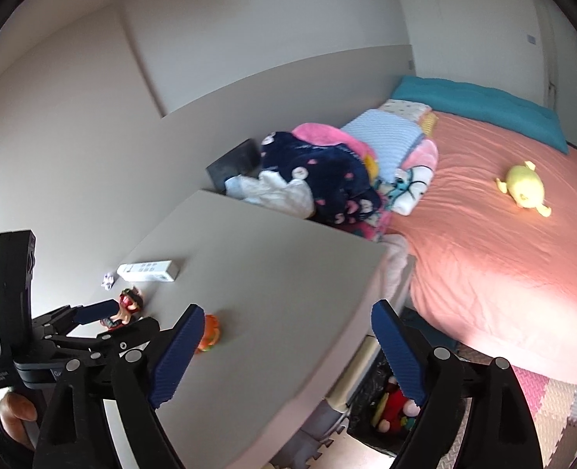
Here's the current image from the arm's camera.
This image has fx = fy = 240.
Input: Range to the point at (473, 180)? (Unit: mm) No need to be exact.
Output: I'd say 702 mm.
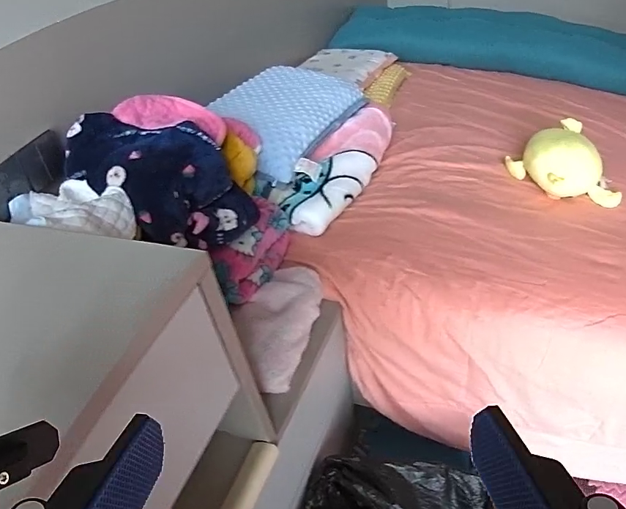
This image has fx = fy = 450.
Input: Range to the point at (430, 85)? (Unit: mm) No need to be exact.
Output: I'd say 1391 mm.
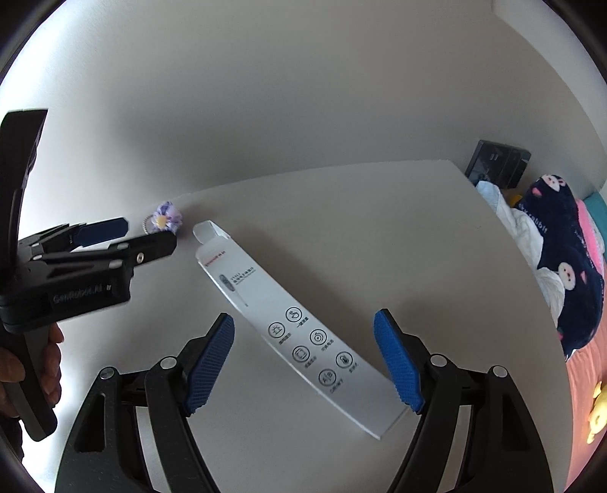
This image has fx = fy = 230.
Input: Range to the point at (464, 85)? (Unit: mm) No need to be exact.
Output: I'd say 161 mm.
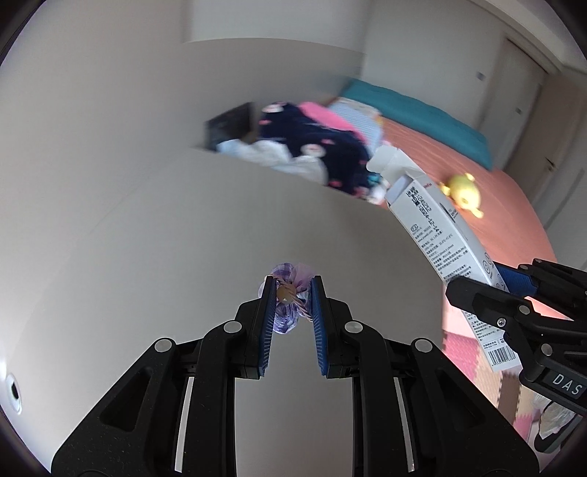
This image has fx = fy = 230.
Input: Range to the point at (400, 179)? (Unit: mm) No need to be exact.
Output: I'd say 109 mm.
